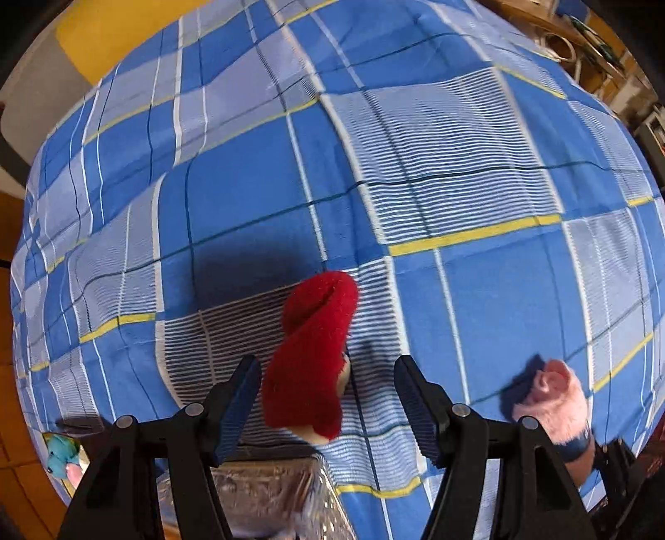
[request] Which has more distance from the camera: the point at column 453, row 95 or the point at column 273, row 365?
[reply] the point at column 453, row 95
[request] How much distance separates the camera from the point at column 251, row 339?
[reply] 15.2 centimetres
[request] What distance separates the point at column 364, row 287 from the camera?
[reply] 14.6 centimetres
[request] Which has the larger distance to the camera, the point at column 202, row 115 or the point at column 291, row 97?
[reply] the point at column 202, row 115
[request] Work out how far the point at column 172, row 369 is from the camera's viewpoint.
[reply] 15.4 centimetres
